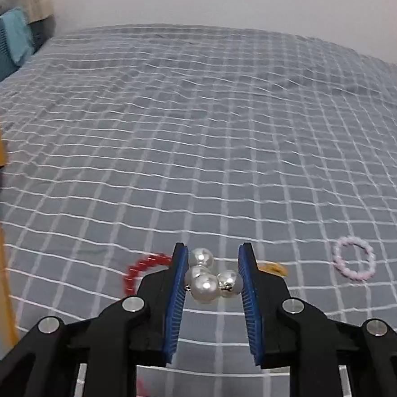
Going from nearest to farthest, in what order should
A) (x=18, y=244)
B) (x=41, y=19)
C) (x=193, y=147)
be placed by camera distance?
1. (x=18, y=244)
2. (x=193, y=147)
3. (x=41, y=19)

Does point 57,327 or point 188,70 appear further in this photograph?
point 188,70

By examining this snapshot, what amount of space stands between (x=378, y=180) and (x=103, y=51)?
936mm

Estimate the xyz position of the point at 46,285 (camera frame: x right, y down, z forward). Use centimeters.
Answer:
(-19.1, 11.0, 29.9)

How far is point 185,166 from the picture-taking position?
47.6 cm

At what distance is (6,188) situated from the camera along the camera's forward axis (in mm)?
414

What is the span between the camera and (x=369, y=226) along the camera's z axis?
0.375 m

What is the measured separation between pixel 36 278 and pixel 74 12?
1181mm

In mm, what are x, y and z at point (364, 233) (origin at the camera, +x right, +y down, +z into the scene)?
(251, 57, 366)

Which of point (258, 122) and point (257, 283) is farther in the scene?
point (258, 122)

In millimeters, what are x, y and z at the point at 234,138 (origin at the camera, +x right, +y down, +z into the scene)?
(72, -121, 548)

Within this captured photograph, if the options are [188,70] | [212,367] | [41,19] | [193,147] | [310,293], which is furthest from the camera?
[41,19]

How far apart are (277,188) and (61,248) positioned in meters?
0.339

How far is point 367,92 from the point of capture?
0.731m

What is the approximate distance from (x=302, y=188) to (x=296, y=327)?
402mm

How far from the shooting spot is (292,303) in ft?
0.248

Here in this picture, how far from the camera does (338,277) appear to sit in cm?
32.0

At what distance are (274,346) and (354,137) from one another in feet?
2.115

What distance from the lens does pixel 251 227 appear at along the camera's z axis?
37.9cm

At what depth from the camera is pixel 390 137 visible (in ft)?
1.923

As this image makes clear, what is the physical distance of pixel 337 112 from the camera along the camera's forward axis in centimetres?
65.8

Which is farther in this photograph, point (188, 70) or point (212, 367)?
point (188, 70)

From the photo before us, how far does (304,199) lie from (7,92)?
3.013ft
